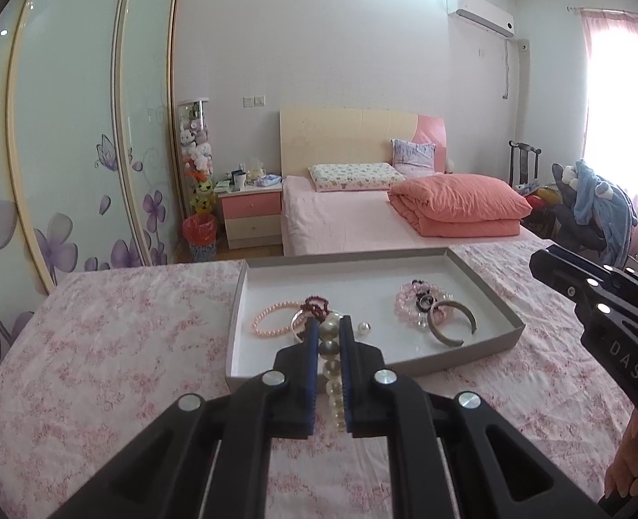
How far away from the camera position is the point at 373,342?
0.29 meters

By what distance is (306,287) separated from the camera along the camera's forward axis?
14.94 inches

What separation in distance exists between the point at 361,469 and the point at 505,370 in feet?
0.63

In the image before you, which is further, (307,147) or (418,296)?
(307,147)

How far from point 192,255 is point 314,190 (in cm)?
105.0

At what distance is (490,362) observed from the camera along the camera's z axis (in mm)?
248

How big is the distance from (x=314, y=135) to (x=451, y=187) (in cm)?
123.9

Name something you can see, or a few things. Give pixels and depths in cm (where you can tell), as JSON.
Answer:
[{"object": "pink flowered cover", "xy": [107, 346], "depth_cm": 26.1}, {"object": "pink crystal bracelet", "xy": [411, 306]}, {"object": "folded orange quilt", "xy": [458, 206], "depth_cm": 114.2}, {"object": "grey tray", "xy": [486, 288], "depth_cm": 32.5}, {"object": "pink nightstand", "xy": [251, 213], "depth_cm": 194.2}, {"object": "white pearl bracelet", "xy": [329, 368]}]

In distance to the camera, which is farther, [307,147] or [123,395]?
[307,147]

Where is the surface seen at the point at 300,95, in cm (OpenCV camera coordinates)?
(-15.4, -131.2, 190.6)

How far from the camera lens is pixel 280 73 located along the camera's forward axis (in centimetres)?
179.0

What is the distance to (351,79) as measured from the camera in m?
1.90

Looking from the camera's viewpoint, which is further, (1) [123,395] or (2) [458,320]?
(2) [458,320]

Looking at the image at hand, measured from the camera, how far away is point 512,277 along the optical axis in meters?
0.39

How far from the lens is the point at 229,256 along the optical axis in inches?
76.84

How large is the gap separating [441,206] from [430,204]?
5.4 cm

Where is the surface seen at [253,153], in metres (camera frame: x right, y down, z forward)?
(-0.537, -0.858, 2.075)

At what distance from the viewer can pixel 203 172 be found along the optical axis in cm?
188.2
